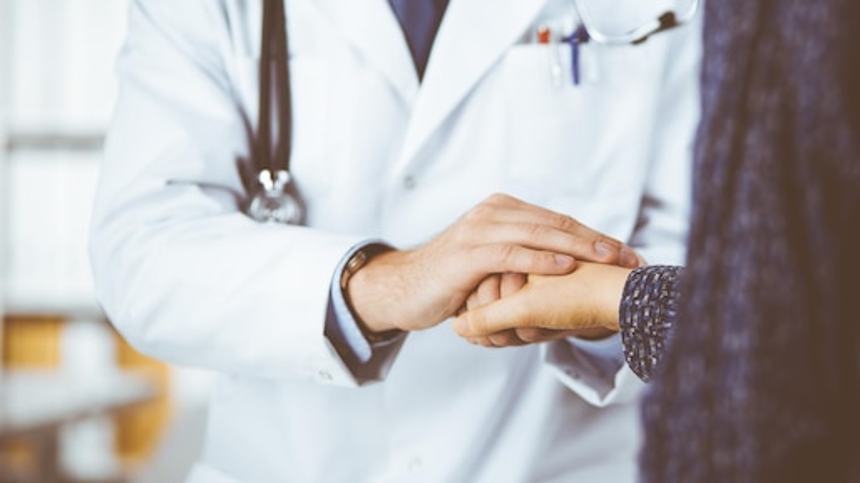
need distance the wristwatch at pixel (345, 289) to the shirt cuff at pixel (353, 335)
~0.04 m
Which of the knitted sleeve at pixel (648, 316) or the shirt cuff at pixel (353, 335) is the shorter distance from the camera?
the knitted sleeve
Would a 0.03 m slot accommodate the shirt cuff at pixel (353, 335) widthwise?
no
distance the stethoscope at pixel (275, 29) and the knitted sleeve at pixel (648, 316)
~0.44 m
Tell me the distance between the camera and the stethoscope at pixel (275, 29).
~1.43 m
